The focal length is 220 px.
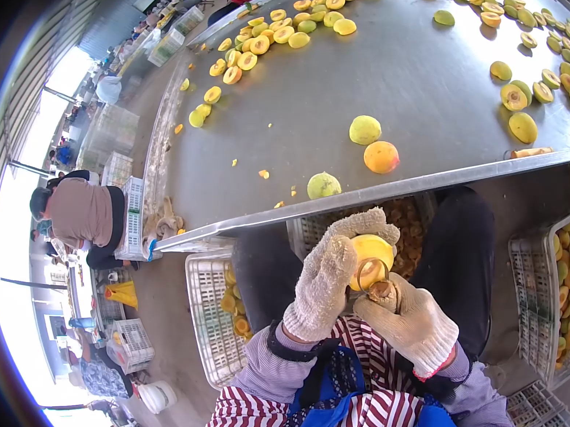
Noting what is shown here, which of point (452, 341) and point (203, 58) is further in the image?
point (203, 58)

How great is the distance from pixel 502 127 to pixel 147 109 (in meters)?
2.86

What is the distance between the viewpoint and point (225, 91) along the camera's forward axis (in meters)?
0.64

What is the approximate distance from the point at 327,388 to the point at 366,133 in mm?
417

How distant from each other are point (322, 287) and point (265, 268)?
0.22m

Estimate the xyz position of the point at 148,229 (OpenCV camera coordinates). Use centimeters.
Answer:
(-46.5, 5.0, 65.0)

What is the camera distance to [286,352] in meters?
0.23

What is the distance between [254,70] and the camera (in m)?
0.59

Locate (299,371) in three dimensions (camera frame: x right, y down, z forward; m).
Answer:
(0.010, 0.204, 0.236)

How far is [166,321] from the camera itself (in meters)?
1.28

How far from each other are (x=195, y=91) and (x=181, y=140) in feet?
0.73

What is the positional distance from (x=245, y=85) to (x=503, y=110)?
66.9 cm

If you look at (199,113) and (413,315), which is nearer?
(413,315)

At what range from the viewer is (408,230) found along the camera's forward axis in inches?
24.89

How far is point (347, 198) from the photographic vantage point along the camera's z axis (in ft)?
1.07

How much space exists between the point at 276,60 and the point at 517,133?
63.6 centimetres

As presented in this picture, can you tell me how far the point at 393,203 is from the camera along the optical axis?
0.67 metres

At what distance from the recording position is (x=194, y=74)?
2.627ft

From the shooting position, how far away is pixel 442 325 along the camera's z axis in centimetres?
16.9

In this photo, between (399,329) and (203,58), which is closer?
(399,329)

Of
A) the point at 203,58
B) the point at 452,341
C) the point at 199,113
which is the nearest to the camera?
the point at 452,341

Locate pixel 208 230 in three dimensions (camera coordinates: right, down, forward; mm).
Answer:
(-162, 36, 455)

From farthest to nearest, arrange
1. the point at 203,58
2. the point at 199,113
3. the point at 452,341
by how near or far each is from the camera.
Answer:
1. the point at 203,58
2. the point at 199,113
3. the point at 452,341
